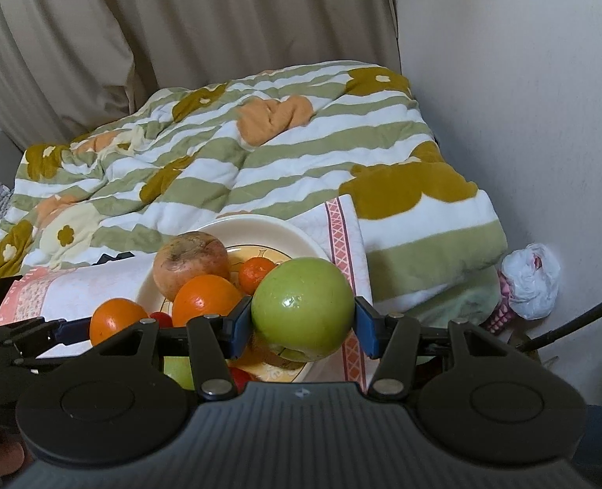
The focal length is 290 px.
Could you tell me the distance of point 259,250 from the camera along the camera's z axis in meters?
0.29

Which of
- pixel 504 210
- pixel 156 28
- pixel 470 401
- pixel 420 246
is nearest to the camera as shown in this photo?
pixel 470 401

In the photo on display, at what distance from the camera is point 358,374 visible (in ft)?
0.68

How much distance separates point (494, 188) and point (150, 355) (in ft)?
2.68

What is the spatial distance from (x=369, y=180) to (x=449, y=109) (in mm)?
547

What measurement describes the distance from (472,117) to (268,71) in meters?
0.82

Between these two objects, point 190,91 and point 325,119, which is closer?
point 325,119

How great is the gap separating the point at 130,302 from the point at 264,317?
149 mm

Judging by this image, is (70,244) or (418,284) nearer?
(418,284)

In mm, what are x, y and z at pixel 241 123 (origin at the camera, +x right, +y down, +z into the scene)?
(-162, -326, 733)

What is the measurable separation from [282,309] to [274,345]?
0.02 metres

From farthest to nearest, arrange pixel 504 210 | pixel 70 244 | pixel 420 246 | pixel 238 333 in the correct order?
pixel 70 244
pixel 504 210
pixel 420 246
pixel 238 333

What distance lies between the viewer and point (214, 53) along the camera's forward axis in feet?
3.54

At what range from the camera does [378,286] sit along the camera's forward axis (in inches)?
16.49

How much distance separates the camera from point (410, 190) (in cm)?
41.9

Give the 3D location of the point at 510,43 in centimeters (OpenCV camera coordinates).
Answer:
(43.4, -40.7, 37.0)

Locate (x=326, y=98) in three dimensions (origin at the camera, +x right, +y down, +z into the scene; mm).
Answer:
(76, -433, 788)

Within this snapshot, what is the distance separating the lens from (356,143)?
65.2 cm

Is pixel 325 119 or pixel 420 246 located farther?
pixel 325 119

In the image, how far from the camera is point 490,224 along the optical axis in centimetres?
36.7

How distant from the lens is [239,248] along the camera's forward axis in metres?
0.30

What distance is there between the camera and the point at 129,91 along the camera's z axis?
101.6 centimetres
